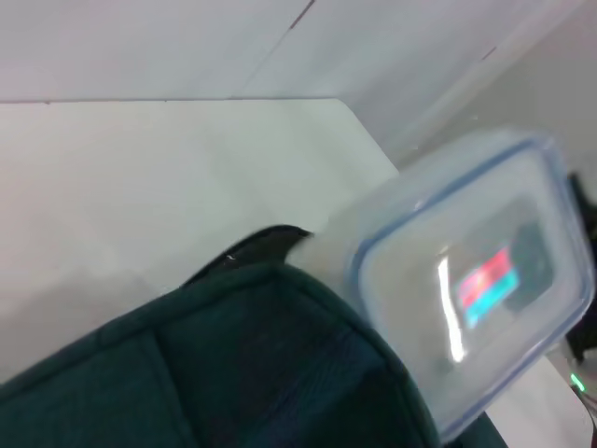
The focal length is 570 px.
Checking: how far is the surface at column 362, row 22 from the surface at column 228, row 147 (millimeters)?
218
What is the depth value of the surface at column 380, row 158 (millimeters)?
816
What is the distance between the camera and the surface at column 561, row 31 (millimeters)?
1302
